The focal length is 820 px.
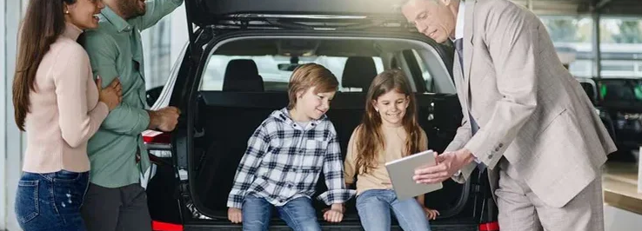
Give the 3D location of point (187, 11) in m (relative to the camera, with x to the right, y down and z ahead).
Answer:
(-0.46, -0.36, 2.81)

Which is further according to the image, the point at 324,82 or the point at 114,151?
the point at 324,82

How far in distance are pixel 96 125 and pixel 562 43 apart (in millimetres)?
16943

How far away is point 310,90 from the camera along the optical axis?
2696mm

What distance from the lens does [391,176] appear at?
7.20ft

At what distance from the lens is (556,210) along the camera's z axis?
2300mm

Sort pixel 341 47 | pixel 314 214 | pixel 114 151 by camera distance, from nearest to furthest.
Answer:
1. pixel 114 151
2. pixel 314 214
3. pixel 341 47

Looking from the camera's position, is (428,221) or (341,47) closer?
(428,221)

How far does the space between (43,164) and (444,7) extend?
3.87 ft

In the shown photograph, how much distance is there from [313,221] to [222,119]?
1.10m

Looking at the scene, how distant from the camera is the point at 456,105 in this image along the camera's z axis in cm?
316

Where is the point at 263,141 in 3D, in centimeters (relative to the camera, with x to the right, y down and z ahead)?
(-19, 9, 273)

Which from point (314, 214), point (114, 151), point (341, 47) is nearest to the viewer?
point (114, 151)

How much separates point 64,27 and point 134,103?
37cm

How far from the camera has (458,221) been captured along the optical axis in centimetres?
258

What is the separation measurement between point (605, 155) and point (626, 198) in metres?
1.66

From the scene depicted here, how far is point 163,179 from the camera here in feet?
8.42

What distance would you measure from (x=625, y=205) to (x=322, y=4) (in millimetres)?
1900

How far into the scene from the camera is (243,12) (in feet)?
9.54

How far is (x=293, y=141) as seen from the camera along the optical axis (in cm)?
272

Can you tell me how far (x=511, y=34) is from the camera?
2.21 m

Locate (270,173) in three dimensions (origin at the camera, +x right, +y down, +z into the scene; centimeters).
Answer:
(-17, 19, 268)

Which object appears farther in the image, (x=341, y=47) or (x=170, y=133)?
(x=341, y=47)
